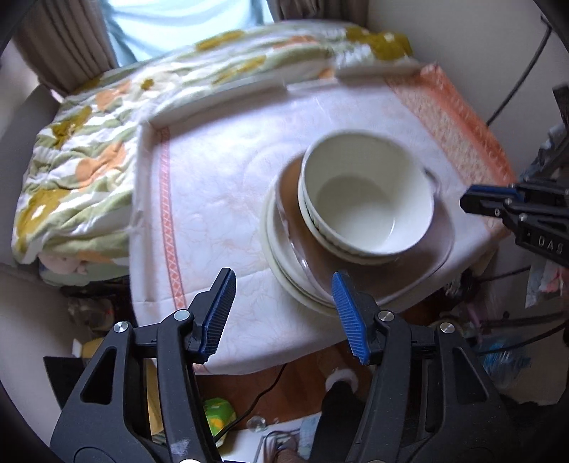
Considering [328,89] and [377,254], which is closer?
[377,254]

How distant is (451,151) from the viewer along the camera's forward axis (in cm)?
30.5

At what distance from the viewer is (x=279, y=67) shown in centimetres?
59.9

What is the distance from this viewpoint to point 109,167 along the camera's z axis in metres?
0.543

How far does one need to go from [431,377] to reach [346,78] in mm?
474

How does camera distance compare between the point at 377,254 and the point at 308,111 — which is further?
the point at 308,111

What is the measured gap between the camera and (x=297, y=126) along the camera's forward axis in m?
0.324

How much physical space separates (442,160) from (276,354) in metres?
0.386

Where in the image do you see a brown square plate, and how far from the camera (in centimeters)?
[419,256], 16.9 centimeters

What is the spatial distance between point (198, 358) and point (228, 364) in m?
0.181

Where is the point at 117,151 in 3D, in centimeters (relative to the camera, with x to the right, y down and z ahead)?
(-59.0, -24.1, 58.1)

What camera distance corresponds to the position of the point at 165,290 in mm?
235

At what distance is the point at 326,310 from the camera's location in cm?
19.1

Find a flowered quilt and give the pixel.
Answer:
(92, 160)

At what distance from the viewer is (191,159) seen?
1.014 ft

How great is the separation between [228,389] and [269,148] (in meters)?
0.918

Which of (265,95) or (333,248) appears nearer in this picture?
(333,248)

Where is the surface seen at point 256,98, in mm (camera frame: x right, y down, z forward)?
(-50, -219, 351)

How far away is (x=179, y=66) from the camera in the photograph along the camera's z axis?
0.716 metres
